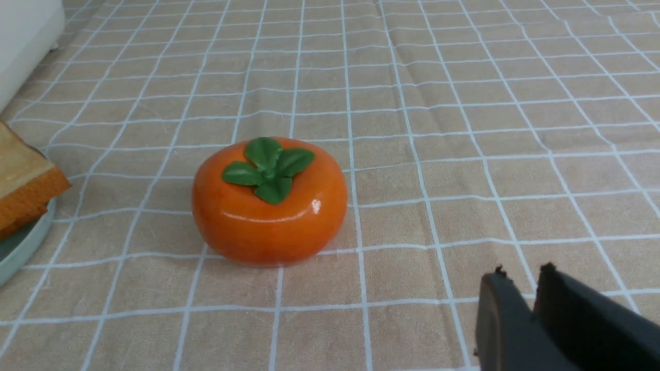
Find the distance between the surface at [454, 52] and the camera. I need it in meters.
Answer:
0.481m.
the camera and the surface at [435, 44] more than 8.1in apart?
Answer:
Yes.
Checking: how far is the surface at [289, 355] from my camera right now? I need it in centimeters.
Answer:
23.8cm.
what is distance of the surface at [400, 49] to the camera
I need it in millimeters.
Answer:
491mm.
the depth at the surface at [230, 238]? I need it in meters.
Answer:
0.248m.
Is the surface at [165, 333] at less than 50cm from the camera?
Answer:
Yes.
